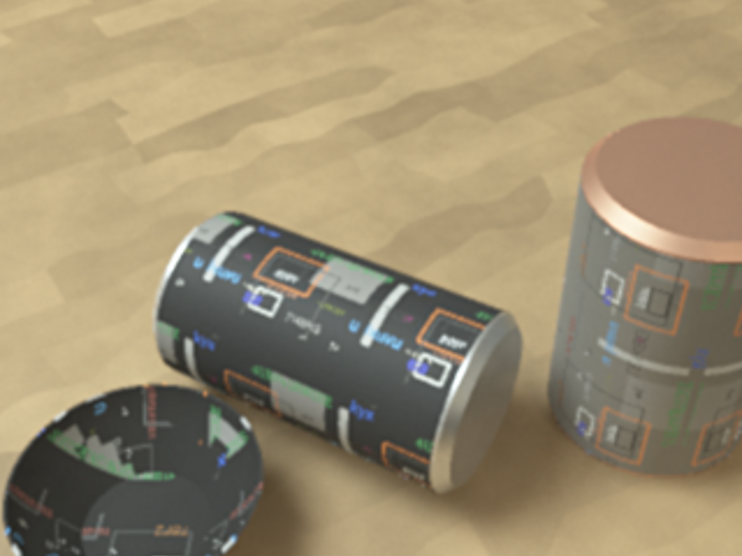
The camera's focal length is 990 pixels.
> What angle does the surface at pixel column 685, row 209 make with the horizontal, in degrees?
0 deg.
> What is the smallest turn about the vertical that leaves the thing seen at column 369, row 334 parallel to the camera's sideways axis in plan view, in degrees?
30 deg.
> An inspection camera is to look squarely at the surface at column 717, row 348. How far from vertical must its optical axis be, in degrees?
90 deg.
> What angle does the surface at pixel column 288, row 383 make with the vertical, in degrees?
17 deg.
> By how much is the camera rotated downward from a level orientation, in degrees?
42 deg.
